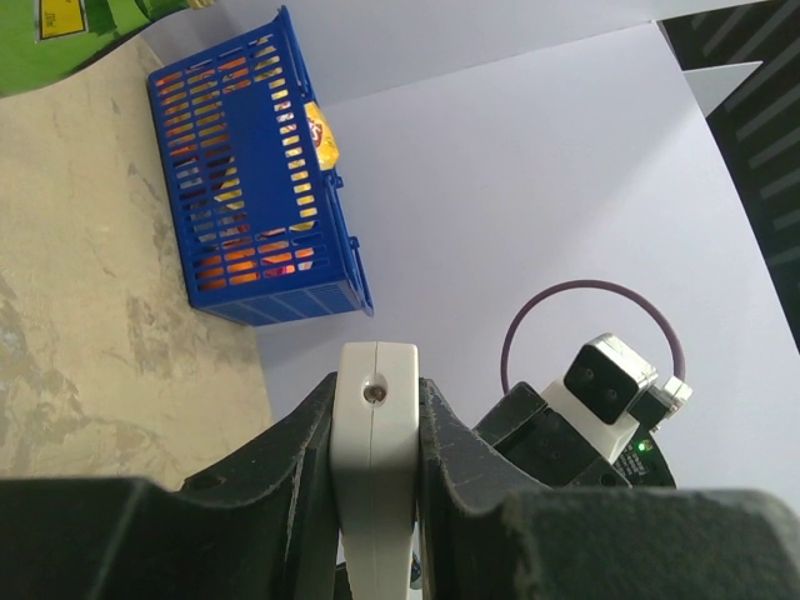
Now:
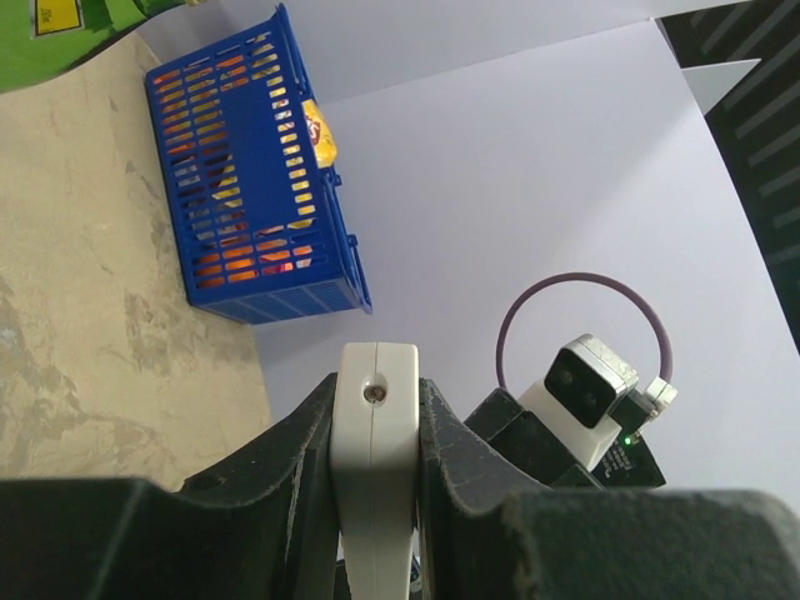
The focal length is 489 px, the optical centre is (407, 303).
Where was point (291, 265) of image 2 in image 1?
[293, 267]
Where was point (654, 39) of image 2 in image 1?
[656, 42]
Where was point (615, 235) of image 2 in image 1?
[617, 238]
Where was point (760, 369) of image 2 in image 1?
[762, 372]
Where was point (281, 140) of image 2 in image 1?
[283, 142]
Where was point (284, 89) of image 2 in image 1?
[286, 91]
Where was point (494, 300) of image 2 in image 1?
[495, 302]
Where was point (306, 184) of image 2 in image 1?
[308, 186]
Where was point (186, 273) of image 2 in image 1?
[188, 275]
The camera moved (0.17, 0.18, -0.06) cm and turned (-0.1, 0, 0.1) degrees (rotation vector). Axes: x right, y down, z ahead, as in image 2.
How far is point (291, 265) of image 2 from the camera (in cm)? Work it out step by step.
In image 1: (293, 267)
Lens distortion: small
Without the rotation = (293, 267) rotated by (0.1, 0, -0.1) degrees = (293, 266)
Disparity in x = 293 - 291 = 2 px, too small to triangulate
Depth ≈ 59.1 cm
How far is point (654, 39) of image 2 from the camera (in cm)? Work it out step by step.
In image 1: (656, 42)
Lens distortion: small
Without the rotation = (656, 42) rotated by (0.1, 0, -0.1) degrees = (656, 40)
Disparity in x = 656 - 654 = 2 px, too small to triangulate
Depth ≈ 95.3 cm
